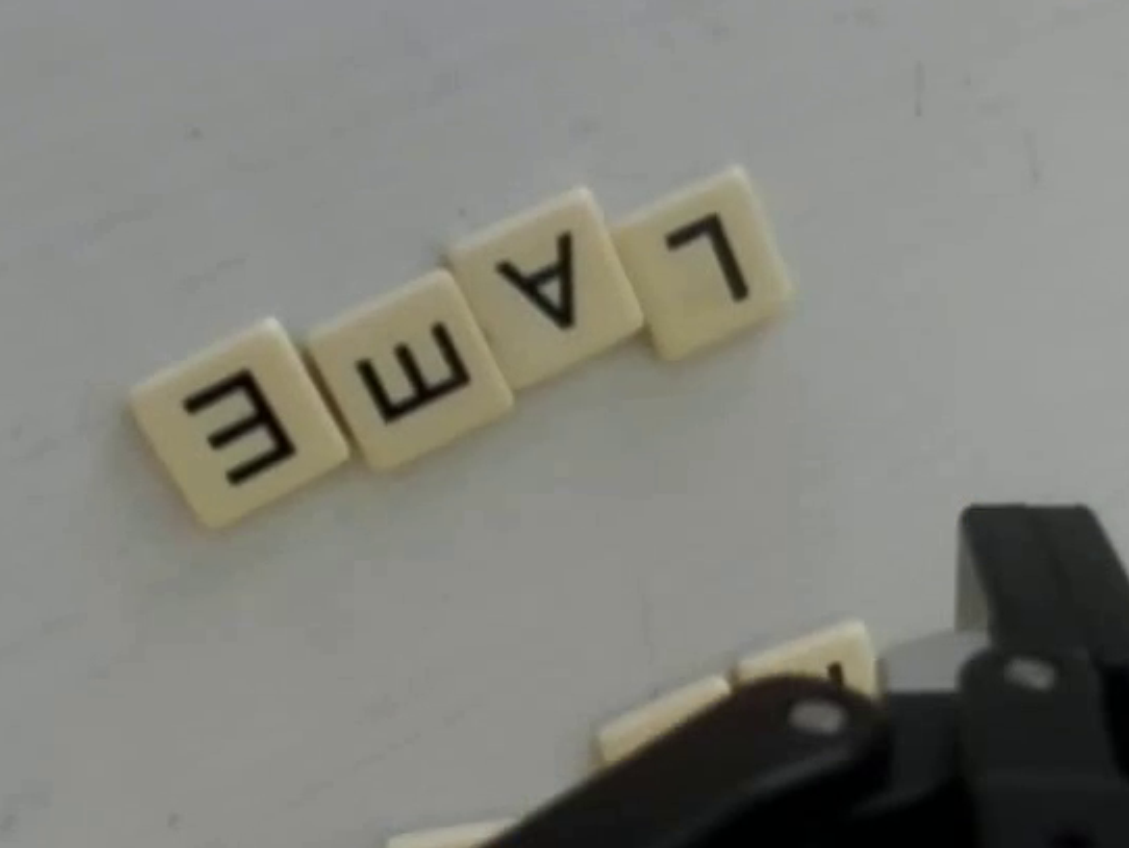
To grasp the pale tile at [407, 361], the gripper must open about 0.019 m.
